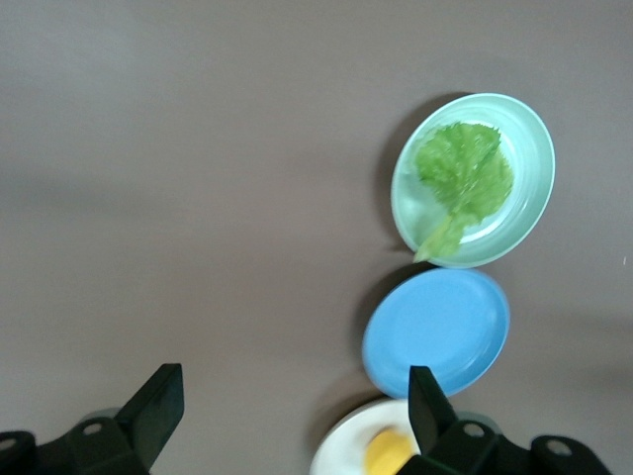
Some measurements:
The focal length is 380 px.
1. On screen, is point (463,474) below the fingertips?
Yes.
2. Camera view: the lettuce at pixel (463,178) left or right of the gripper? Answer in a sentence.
That's right.
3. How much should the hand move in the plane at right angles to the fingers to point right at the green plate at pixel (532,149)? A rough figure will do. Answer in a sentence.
It needs 0.26 m right and 0.14 m up.
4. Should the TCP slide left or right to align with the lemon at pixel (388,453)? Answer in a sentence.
Pretty sure it's right.
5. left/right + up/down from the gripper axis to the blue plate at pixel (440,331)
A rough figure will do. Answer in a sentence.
Move 0.17 m right and 0.09 m down.
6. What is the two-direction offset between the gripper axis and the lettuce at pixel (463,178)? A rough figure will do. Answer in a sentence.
Move 0.17 m right and 0.11 m up.
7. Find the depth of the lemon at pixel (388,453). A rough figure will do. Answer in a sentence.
Its depth is about 0.52 m.
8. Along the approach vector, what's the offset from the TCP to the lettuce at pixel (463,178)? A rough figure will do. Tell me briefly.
0.28 m from the fingertips.
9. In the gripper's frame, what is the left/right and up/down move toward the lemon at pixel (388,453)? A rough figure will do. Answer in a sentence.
It's 0.10 m right and 0.26 m down.
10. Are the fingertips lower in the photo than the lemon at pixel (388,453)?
No.
